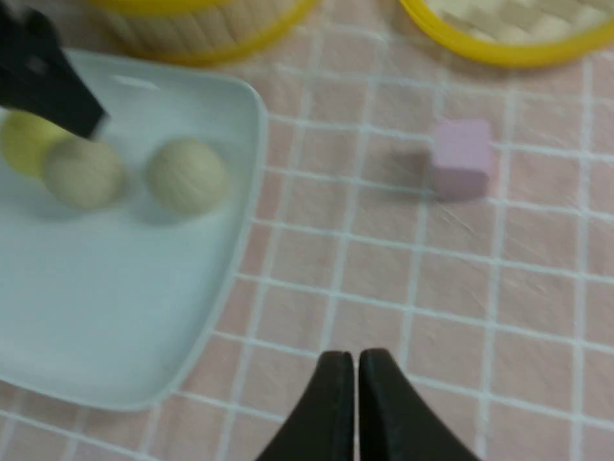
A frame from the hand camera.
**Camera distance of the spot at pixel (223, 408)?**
36.3 cm.

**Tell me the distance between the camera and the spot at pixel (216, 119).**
43.9 cm.

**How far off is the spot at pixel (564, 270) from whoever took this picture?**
35.1 cm.

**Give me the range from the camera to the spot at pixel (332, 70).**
44.3 cm.

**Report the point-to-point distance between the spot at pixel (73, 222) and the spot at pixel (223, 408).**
18.0 cm.

